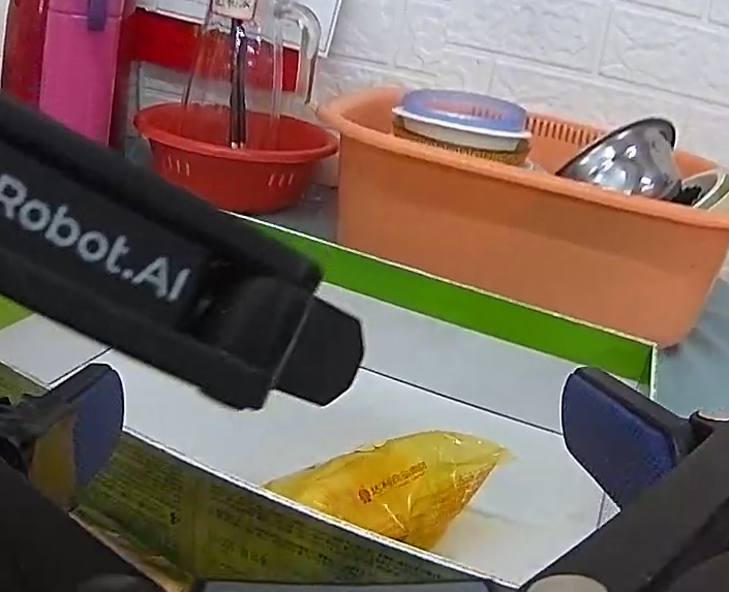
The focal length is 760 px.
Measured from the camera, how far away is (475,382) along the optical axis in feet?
1.290

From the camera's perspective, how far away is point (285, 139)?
637 millimetres

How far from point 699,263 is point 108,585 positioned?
1.485ft

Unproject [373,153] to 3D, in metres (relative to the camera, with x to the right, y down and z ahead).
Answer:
(0.006, -0.087, 0.467)

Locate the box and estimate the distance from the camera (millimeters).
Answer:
(498, 309), 379 millimeters

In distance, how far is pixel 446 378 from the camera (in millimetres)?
398

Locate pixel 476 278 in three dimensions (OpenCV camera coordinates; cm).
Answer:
(7.0, -1.0, 48.5)

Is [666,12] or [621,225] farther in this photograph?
[666,12]

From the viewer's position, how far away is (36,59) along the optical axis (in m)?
0.584

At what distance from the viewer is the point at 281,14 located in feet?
1.949

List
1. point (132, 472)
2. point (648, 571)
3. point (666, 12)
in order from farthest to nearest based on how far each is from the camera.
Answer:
point (666, 12), point (132, 472), point (648, 571)

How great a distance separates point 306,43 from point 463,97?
0.132m

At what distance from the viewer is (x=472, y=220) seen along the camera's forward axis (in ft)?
1.516

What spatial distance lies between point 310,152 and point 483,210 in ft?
0.629

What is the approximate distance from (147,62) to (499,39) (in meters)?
0.335

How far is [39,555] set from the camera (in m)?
0.064

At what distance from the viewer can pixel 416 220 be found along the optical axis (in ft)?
1.572
